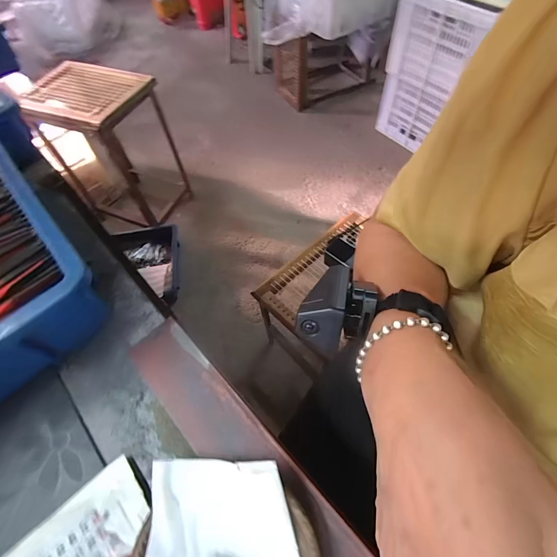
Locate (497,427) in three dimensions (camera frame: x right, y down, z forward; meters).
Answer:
(0.088, 0.060, 0.129)

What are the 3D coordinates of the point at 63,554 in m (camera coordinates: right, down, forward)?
(-0.144, 0.185, 0.216)

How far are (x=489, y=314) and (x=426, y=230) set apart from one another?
0.071 meters

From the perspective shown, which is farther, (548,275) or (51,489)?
(51,489)

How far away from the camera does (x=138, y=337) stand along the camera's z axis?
296 millimetres

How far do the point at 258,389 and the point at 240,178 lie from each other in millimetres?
885

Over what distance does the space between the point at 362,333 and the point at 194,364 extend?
14.8 cm

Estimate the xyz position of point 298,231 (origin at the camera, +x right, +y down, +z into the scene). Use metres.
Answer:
(0.073, -0.170, 1.178)

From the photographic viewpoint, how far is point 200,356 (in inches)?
10.97

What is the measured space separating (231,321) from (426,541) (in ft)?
3.035

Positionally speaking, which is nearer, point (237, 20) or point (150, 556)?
point (150, 556)

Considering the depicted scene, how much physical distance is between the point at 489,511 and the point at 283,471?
0.146 m

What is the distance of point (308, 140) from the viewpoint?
1560 mm

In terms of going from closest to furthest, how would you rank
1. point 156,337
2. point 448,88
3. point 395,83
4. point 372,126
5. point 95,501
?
point 95,501, point 156,337, point 448,88, point 395,83, point 372,126

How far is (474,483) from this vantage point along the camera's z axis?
0.118m

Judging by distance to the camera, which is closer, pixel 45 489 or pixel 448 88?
pixel 45 489

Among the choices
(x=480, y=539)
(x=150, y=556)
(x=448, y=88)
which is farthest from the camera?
(x=448, y=88)

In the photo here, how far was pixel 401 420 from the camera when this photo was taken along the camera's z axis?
0.144m

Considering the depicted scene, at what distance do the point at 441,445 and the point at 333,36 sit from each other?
1.609 metres

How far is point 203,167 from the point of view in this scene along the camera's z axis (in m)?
1.347

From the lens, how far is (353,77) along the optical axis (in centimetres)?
172.9

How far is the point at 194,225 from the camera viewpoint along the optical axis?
1.190 meters

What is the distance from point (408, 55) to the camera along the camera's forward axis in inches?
43.60
